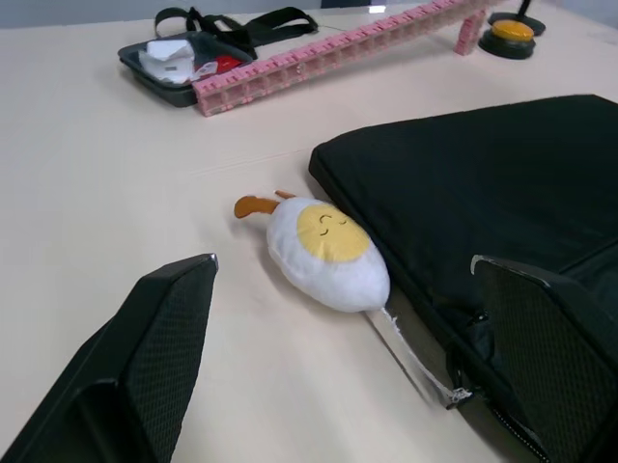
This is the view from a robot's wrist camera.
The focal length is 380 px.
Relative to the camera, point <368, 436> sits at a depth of 192 millimeters.
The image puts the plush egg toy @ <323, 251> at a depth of 232 millimeters.
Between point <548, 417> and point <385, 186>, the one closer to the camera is point <548, 417>.
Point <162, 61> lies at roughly 410 millimeters from the camera.
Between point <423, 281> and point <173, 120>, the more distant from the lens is point <173, 120>.
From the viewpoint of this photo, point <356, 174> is 304 millimeters away.
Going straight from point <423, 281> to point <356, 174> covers 113 millimeters.
